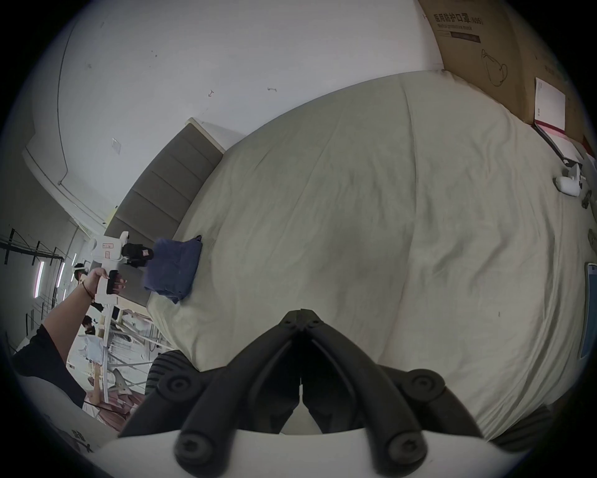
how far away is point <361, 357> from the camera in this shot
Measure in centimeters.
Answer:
roughly 5.9 centimeters
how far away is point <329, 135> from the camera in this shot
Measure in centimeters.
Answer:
roughly 43.5 centimeters
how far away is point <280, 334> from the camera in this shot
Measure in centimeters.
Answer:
roughly 8.0 centimeters
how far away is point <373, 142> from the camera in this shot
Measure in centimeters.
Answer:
roughly 32.7 centimeters
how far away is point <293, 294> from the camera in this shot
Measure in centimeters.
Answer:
roughly 25.4 centimeters
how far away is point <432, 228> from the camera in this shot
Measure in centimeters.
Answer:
roughly 18.9 centimeters
